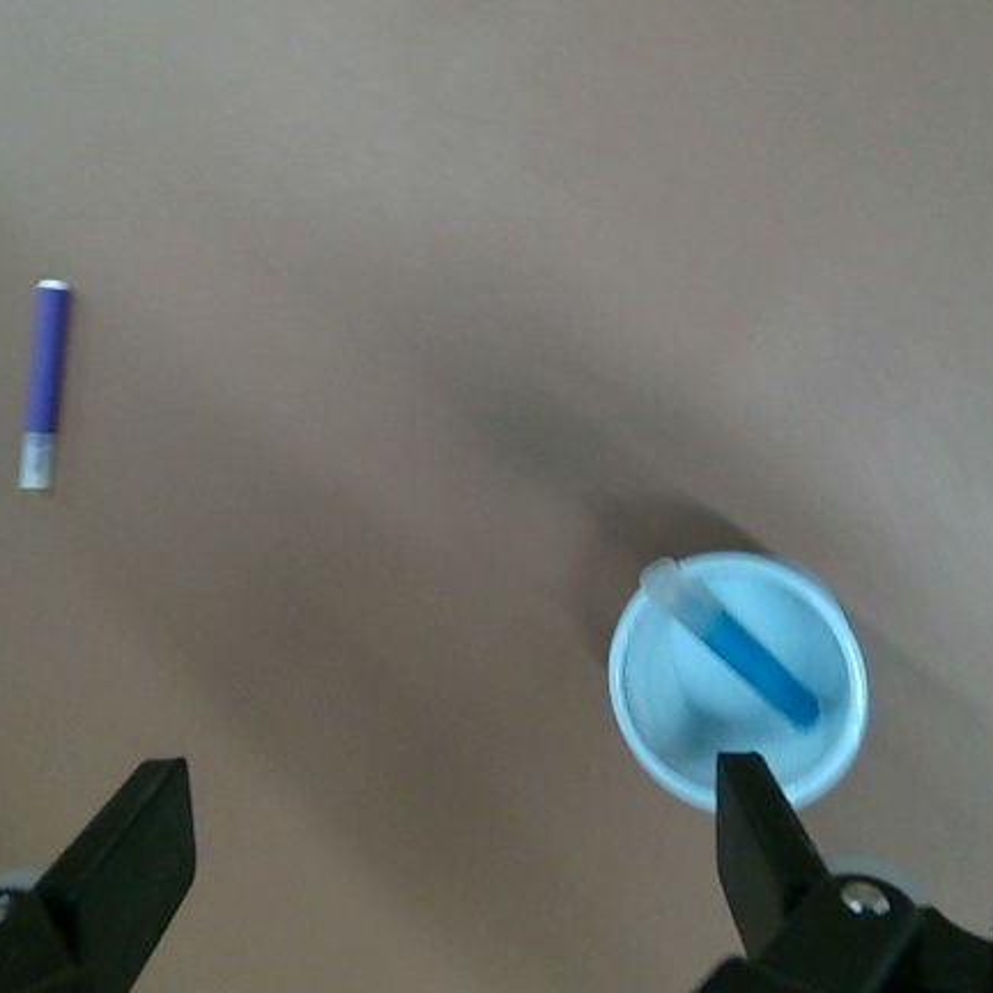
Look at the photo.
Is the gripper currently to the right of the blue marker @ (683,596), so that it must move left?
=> Nope
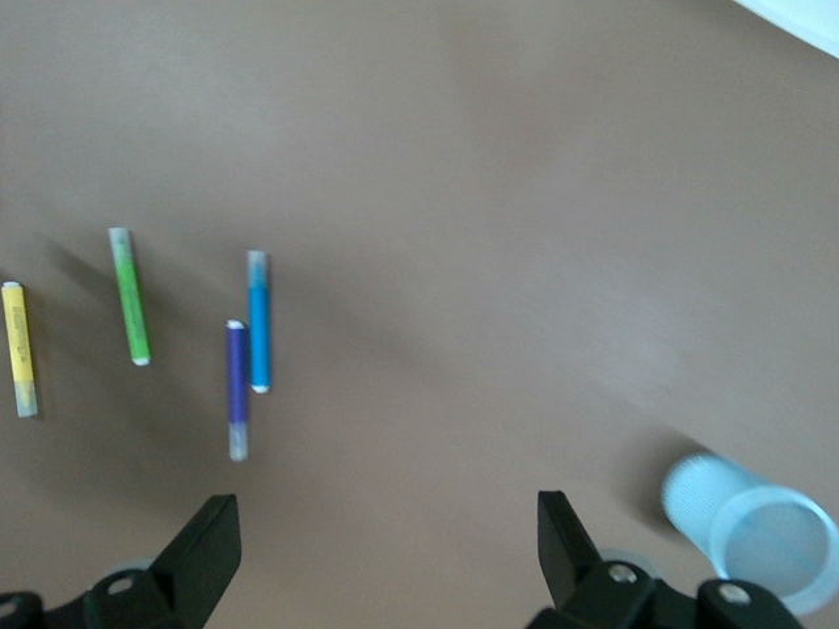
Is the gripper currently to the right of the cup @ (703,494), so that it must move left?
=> Nope
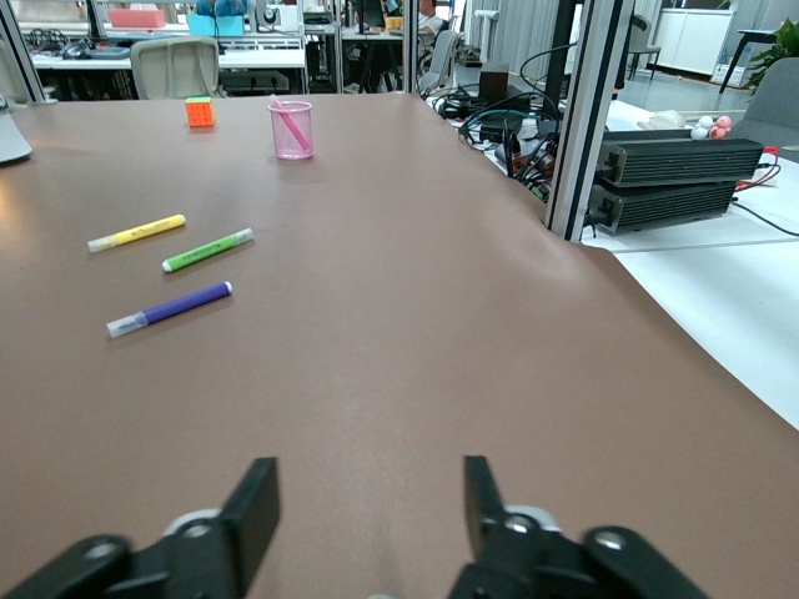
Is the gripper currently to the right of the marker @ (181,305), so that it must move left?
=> Yep
